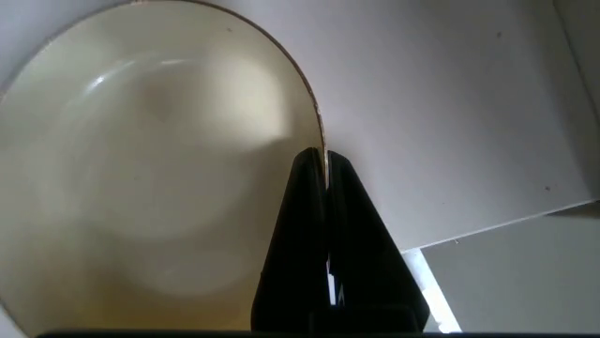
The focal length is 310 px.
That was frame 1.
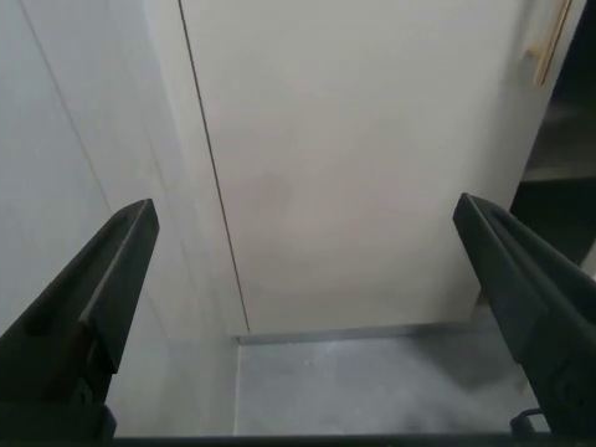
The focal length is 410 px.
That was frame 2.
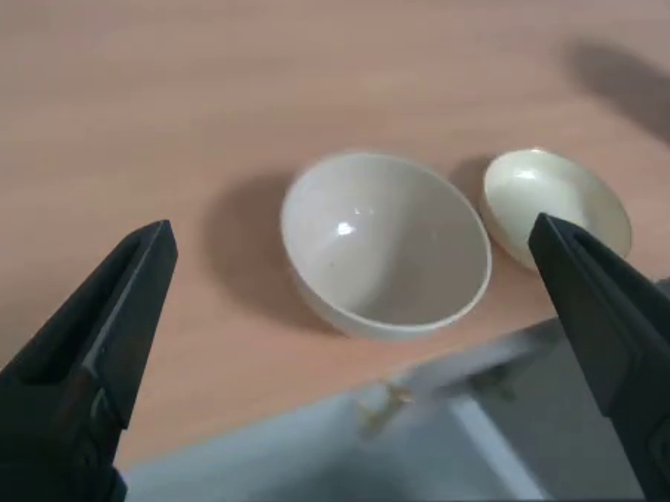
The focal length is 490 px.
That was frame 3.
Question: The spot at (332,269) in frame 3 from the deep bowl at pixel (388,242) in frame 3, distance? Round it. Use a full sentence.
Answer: Going straight from the spot at (332,269) in frame 3 to the deep bowl at pixel (388,242) in frame 3 covers 5 cm.

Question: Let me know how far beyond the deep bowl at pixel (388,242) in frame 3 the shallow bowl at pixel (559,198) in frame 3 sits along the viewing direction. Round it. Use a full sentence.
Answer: Depth-wise, the shallow bowl at pixel (559,198) in frame 3 exceeds the deep bowl at pixel (388,242) in frame 3 by 9 cm.

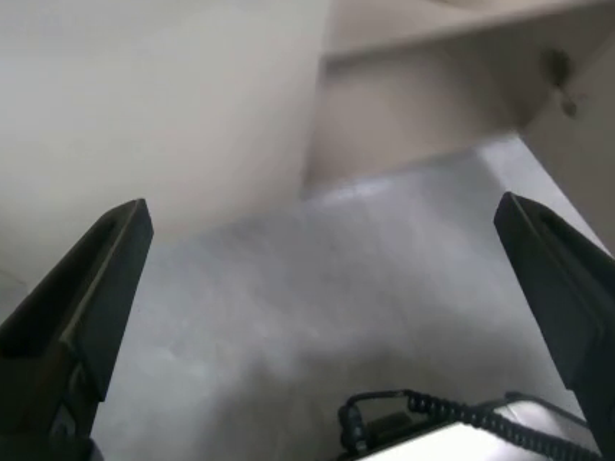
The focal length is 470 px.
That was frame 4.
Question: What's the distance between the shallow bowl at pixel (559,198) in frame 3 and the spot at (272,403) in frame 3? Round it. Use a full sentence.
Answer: The 3D distance between the shallow bowl at pixel (559,198) in frame 3 and the spot at (272,403) in frame 3 comes to 34 cm.

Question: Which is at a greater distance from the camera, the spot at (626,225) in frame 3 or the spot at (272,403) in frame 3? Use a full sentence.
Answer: Depth comparison of the spot at (626,225) in frame 3 and the spot at (272,403) in frame 3: the farther is the spot at (626,225) in frame 3.

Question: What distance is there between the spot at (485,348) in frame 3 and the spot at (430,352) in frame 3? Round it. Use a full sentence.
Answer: The distance separating the spot at (485,348) in frame 3 and the spot at (430,352) in frame 3 is roughly 5 cm.

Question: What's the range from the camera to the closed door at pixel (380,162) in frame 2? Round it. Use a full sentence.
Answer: The camera is separated from the closed door at pixel (380,162) in frame 2 by 58 cm.

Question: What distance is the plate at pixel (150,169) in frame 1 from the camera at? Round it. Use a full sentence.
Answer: The depth of the plate at pixel (150,169) in frame 1 is 15 cm.

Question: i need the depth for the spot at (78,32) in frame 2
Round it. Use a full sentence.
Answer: The spot at (78,32) in frame 2 has a depth from the camera of 31 cm.

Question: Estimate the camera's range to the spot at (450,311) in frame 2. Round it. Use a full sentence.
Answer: The photo places the spot at (450,311) in frame 2 at a depth of 80 cm.

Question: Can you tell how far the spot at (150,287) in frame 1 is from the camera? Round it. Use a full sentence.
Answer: Looking through the camera, the spot at (150,287) in frame 1 is about 15 cm away.

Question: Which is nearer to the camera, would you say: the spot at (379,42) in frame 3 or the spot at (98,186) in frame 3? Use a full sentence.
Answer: Between the spot at (379,42) in frame 3 and the spot at (98,186) in frame 3, the one more in the foreground is the spot at (98,186) in frame 3.

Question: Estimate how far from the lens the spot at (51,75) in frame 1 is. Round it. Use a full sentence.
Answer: Relative to the camera, the spot at (51,75) in frame 1 sits at a depth of 14 cm.

